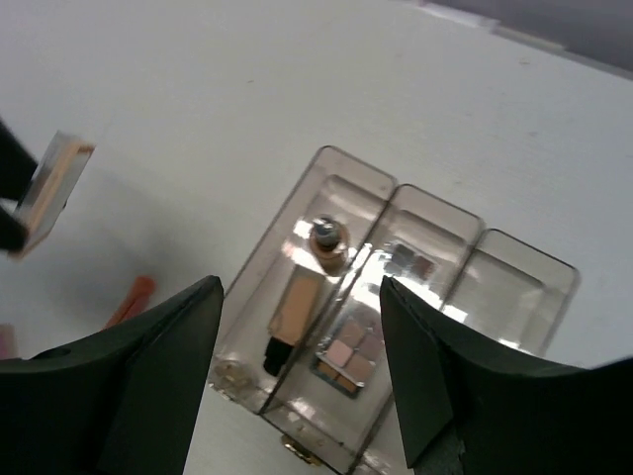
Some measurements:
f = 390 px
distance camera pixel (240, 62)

18.4 inches

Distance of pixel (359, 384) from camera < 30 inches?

yes

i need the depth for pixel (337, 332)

13.6 inches

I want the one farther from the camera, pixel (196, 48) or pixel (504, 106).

pixel (196, 48)

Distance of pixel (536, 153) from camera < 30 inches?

yes

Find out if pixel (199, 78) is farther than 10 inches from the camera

yes

